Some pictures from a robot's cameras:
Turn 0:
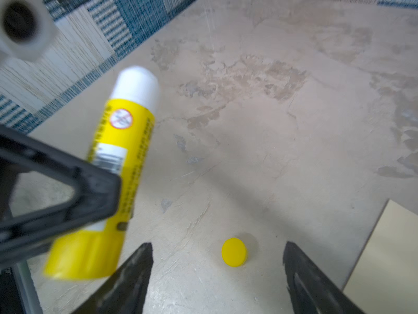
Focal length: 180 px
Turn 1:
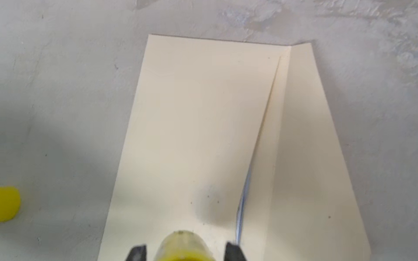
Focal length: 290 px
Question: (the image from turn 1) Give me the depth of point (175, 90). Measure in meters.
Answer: The depth is 0.220 metres.

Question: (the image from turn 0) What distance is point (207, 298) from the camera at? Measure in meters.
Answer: The depth is 0.185 metres.

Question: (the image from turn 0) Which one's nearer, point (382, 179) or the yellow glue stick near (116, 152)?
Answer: That's the yellow glue stick near (116, 152).

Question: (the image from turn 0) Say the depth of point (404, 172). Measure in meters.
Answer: It's roughly 0.189 metres from the lens.

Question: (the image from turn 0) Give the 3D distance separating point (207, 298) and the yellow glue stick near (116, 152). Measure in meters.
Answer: They're about 0.178 metres apart.

